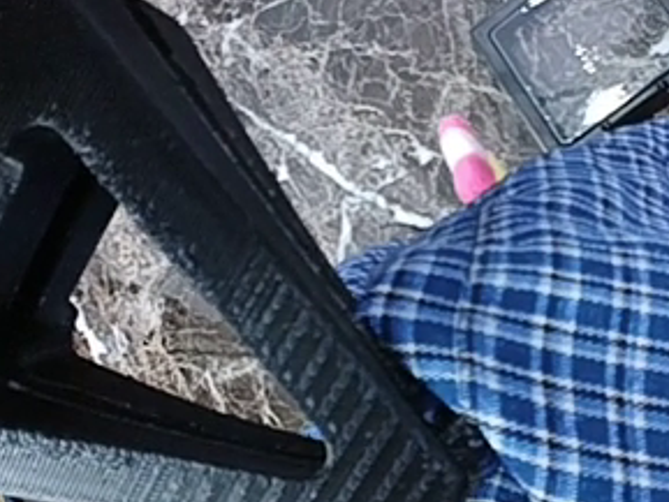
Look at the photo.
d_depth(point (x=225, y=45), point (x=387, y=288)) = 28.7 centimeters
depth at point (x=390, y=100) = 31.9 centimeters
further back: point (x=304, y=130) or point (x=468, y=75) = point (x=304, y=130)
d(point (x=387, y=288), point (x=225, y=45)) = 31.2 centimeters
Distance (point (x=390, y=100), point (x=304, y=130)) = 4.5 centimeters
lens-to-point (x=434, y=15) distance = 31.2 centimeters
distance camera to point (x=126, y=331) = 39.9 centimeters
